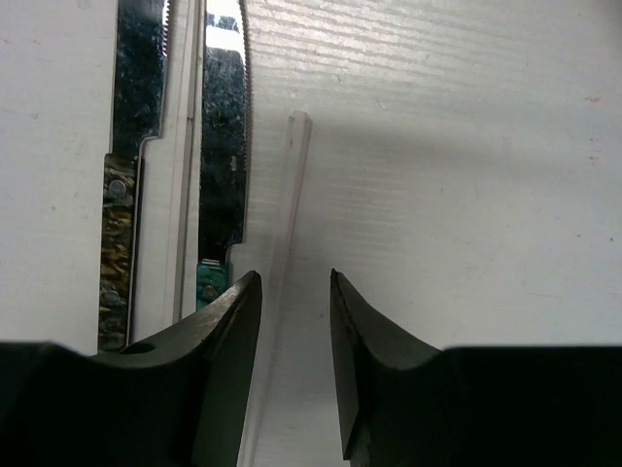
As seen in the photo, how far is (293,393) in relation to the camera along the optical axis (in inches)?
7.09

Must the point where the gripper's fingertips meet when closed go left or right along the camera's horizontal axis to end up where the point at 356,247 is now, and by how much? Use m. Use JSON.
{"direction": "right", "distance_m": 0.025}

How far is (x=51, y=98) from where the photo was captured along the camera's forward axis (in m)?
0.136

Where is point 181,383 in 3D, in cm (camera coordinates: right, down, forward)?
(-2.0, 2.2, 5.7)

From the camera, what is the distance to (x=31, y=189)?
5.78 inches

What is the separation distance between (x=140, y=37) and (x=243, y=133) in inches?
1.83

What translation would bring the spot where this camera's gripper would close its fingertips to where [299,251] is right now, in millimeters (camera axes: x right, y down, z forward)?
(2, -12, 7)

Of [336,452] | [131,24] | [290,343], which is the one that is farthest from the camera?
[336,452]

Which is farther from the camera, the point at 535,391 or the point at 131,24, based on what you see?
the point at 131,24

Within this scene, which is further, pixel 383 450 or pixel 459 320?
pixel 459 320

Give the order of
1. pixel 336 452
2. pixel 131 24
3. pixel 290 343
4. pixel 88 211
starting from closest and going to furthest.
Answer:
pixel 131 24 → pixel 88 211 → pixel 290 343 → pixel 336 452

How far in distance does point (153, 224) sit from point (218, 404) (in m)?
0.094

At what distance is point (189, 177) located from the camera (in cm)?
14.6

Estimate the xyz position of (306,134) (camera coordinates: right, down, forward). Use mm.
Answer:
(-2, -39, 141)

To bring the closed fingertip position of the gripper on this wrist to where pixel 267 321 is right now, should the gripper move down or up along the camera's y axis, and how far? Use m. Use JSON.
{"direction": "down", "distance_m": 0.019}

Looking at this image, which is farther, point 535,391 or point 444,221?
point 444,221

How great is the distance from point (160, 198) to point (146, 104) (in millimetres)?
35

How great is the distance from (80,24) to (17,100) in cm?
3.7

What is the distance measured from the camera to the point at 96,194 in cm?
14.8

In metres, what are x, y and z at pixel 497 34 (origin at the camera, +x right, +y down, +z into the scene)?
(0.064, -0.071, 0.131)

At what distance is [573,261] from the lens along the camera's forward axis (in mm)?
159

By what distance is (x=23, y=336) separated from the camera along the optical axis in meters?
0.169

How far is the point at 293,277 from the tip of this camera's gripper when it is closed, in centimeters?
1.1

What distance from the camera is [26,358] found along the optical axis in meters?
0.033

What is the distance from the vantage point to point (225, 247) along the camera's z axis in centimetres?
15.3

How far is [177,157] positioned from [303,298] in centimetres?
7.6

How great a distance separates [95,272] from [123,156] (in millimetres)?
54
